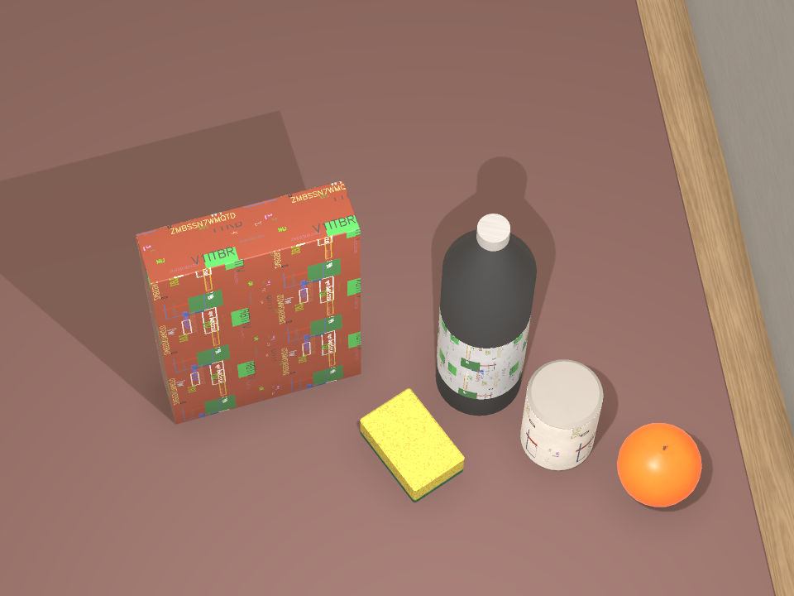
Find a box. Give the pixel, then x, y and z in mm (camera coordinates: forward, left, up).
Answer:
(255, 300), at (2055, 132, -3)

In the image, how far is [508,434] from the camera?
88.07 inches

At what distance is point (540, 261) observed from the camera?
2.329 m

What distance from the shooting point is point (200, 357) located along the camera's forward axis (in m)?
2.122

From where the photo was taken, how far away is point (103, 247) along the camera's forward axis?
233.1 centimetres

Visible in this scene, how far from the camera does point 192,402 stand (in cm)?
220.4

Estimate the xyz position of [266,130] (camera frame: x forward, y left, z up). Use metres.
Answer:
(2.399, 0.141, 0.182)

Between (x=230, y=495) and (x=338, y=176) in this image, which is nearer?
(x=230, y=495)

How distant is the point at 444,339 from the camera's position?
2144 mm

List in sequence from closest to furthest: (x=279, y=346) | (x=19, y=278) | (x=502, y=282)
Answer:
(x=502, y=282) → (x=279, y=346) → (x=19, y=278)

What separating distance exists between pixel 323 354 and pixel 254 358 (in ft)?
0.255

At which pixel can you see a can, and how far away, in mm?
(561, 414), 2127 mm

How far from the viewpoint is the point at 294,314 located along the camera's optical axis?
210.3cm

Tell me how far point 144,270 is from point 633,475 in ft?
1.713

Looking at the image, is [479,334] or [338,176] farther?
[338,176]

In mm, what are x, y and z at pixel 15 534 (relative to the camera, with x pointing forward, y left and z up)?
(2181, 376, -233)

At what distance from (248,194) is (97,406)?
0.944ft

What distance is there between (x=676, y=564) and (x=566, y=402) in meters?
0.199

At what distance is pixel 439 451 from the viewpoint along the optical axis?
2.192 m
